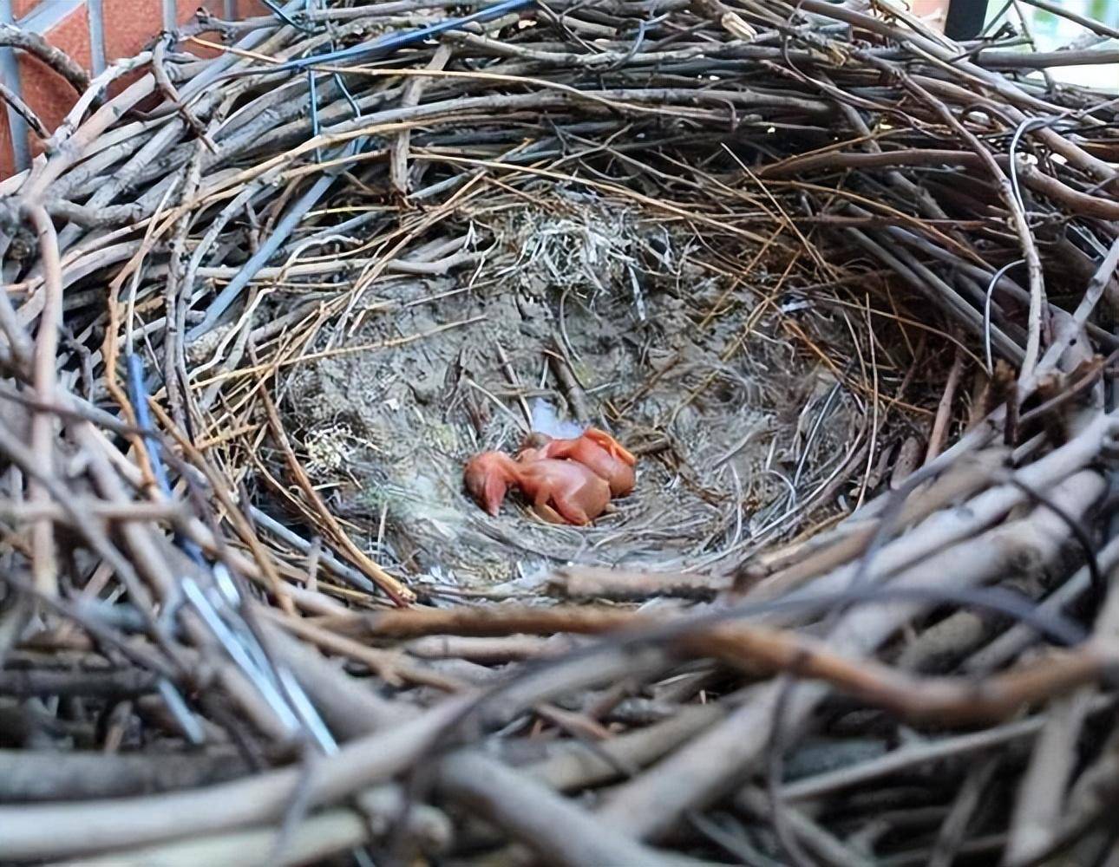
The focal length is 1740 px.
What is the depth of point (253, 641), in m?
0.40
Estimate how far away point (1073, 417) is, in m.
0.49
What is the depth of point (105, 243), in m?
0.57
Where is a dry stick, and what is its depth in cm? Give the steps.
Location: (853, 639)
Edges: (621, 824), (1095, 474)
Size in the image = √((1095 − 621)² + (824 − 474)²) = 589 px
True size ≈ 13.0 cm
Depth = focal length × true size / size in the image = 1740 × 13.0 / 589 = 38.4 cm
